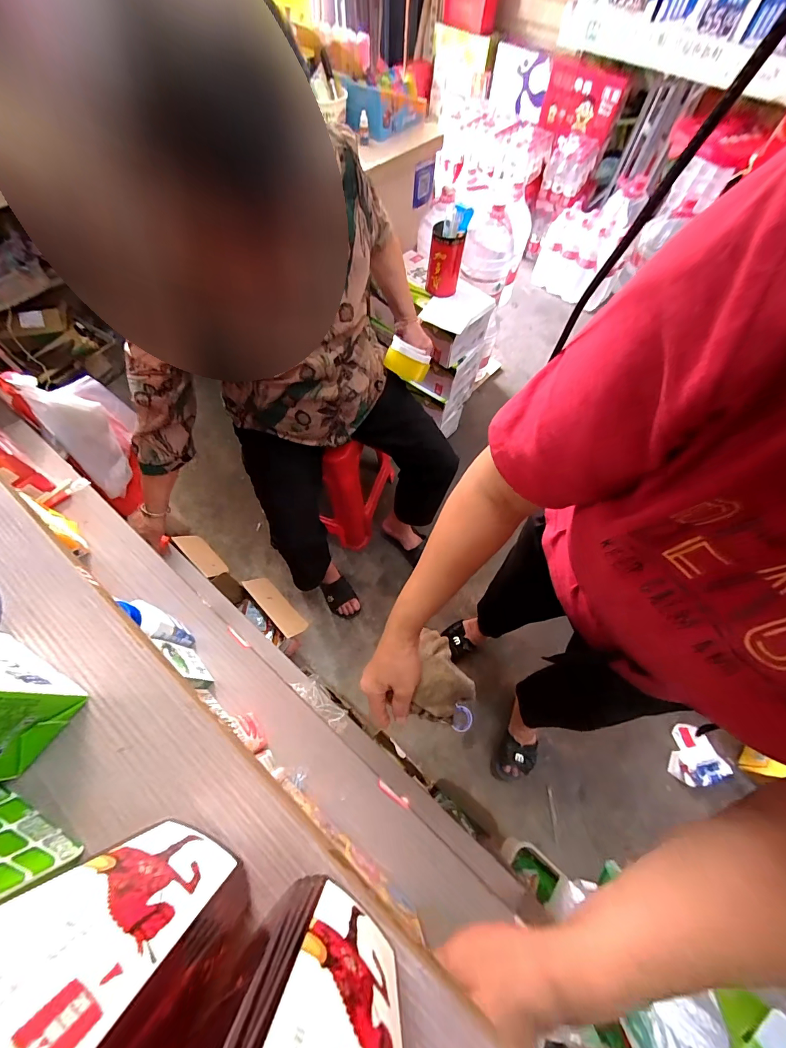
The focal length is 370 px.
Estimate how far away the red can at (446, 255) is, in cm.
101.4
